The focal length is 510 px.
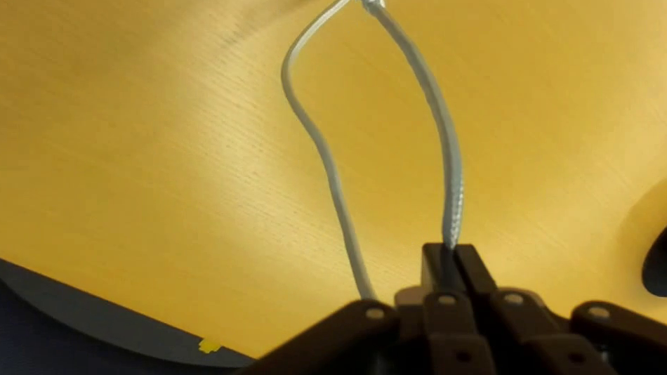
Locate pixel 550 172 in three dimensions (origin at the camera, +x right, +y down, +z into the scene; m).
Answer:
(0.245, -0.017, 0.571)

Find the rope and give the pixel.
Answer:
[453, 170]

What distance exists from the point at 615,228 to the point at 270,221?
45.8 cm

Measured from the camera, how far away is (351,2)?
0.413m

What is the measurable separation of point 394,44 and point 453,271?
0.328 meters

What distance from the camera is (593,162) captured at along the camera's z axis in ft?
1.908

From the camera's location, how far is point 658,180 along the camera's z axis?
0.630 metres

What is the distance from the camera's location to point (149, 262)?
0.494 meters

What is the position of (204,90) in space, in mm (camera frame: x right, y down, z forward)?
(-103, -78, 421)

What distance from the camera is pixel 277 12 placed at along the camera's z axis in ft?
1.324

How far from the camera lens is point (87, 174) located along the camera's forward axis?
433 millimetres

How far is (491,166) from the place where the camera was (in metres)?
0.543

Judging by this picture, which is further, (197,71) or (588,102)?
(588,102)

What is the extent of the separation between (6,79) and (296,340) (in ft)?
1.207

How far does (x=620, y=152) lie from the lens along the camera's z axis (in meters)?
0.585

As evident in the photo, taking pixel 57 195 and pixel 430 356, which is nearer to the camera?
pixel 430 356

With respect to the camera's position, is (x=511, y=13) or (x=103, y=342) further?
(x=103, y=342)

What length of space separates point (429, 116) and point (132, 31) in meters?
0.262
